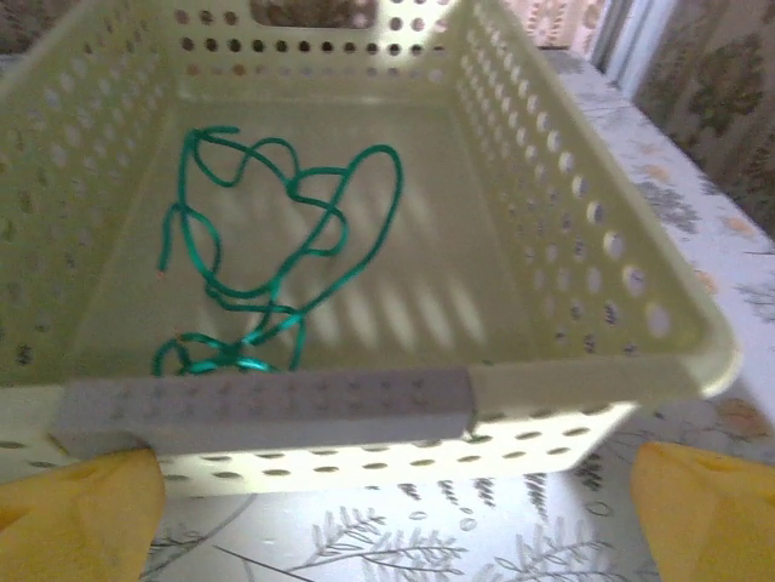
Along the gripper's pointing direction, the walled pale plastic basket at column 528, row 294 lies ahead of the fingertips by 11.3 cm.
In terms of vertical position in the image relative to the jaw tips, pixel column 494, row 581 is further down.
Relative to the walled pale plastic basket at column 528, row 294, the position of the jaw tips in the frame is lower.
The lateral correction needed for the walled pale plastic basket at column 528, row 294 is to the right.
